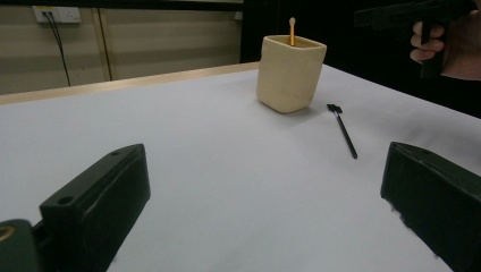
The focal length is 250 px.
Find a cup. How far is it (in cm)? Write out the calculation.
Position in the image: (290, 73)
Edge pixels: (259, 69), (317, 79)
Apparent span = √((317 - 259)² + (79 - 69)²) = 59 px
Physical span ≈ 9.6 cm
Depth = focal length × physical span / apparent span = 250 × 9.6 / 59 = 40.7 cm
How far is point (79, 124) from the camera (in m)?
0.33
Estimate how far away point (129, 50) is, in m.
1.42
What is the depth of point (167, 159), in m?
0.29
